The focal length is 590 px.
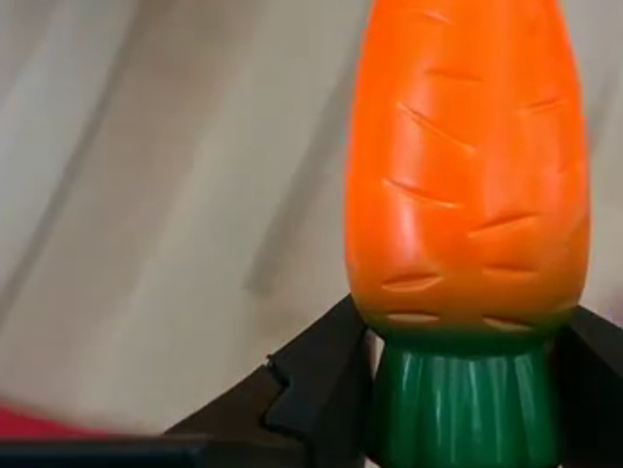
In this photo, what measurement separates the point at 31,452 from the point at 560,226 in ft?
0.21

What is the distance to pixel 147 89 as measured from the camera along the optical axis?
0.947 feet

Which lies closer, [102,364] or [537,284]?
[537,284]

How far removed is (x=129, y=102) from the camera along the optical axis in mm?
288

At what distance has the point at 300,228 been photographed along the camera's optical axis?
28.3 cm

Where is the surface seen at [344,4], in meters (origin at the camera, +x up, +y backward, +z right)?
(0.116, -0.291, 0.017)

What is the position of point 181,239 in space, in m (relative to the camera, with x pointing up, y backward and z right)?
(-0.002, -0.283, -0.059)

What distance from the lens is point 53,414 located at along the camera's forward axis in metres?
0.28

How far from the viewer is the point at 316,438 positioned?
0.06 metres

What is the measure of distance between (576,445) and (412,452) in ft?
0.08

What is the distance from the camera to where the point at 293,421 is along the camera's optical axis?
6.3 centimetres

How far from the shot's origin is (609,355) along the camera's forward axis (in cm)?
7.3

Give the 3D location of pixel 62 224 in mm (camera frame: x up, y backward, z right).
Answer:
(4, -284, -111)

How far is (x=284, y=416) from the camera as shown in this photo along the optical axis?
0.06 m

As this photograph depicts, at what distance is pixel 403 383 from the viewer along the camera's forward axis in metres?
0.08

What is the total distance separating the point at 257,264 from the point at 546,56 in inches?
8.49

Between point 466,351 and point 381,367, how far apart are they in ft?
0.04

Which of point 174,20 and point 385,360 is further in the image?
point 174,20

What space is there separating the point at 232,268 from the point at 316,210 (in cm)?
4.8

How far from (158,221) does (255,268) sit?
5.0cm

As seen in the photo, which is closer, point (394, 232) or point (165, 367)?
point (394, 232)
